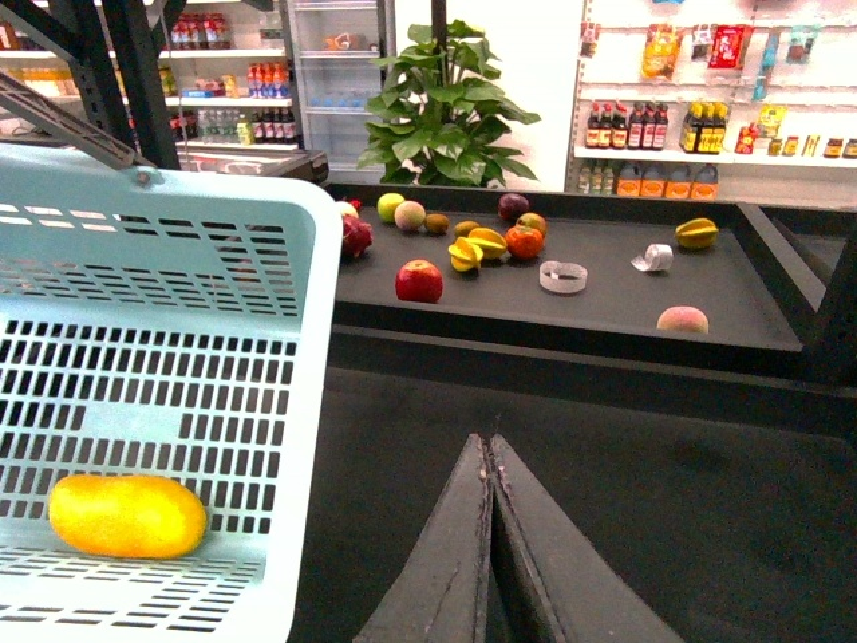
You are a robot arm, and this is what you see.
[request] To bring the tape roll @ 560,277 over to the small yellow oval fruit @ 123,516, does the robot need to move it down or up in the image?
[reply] down
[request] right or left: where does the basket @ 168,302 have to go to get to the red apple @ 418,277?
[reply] right
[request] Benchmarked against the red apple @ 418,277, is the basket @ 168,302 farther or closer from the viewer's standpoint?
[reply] closer
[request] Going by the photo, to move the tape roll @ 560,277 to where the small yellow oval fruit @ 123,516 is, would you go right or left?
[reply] left
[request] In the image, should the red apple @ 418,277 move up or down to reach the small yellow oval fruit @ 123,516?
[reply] down
